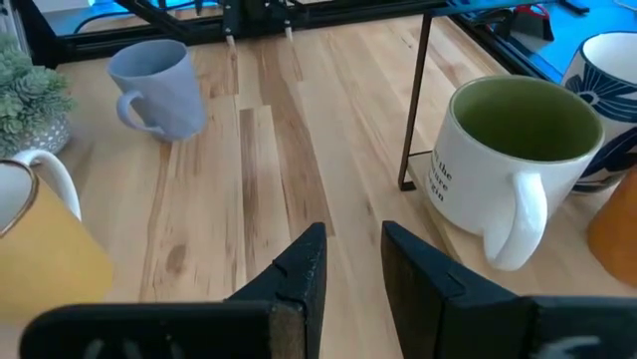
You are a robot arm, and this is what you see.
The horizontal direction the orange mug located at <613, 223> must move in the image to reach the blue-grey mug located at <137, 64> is left.
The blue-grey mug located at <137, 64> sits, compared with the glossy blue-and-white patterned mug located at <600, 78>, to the left in the photo.
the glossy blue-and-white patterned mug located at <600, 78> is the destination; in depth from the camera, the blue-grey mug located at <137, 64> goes closer
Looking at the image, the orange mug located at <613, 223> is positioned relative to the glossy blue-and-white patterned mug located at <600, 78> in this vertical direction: down.
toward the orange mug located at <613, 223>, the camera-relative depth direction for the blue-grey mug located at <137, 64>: closer
